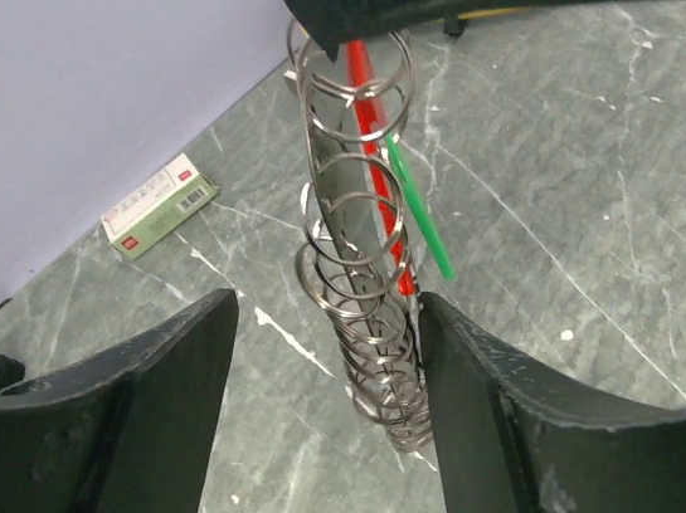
1. How distant is the spot at pixel <214, 333> from the spot at pixel <636, 204>? (Unit: inches) Digits only.
13.0
2. How distant is the spot at pixel <83, 23> from the spot at pixel <680, 30>? (Unit: inches) Digits only.
22.7
3. How distant is the spot at pixel <224, 218> from the spot at pixel <207, 389>? (Unit: inches) Digits only.
15.4
4. Tell me: the spot at pixel <636, 204> or the spot at pixel <224, 218>, which is nearer the camera?
spot at pixel <636, 204>
5. How far from the camera would you say the spot at pixel <83, 23> is? (Unit: inches) Digits only.
19.9
